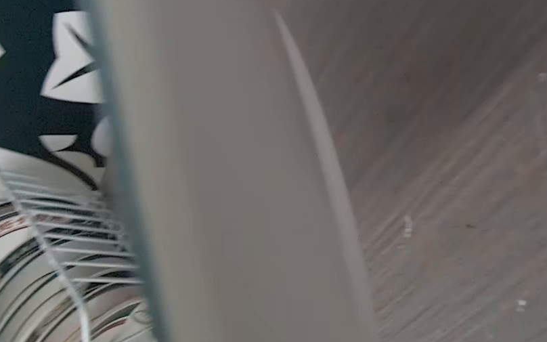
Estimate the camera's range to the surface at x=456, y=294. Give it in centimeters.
approximately 23.1 centimeters

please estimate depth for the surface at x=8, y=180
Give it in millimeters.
approximately 638 millimeters

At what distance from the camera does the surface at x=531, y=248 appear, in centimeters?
approximately 19.4 centimeters

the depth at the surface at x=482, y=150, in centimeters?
approximately 20.9 centimeters

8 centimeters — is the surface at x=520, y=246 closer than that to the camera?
no

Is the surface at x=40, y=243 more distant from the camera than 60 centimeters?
no

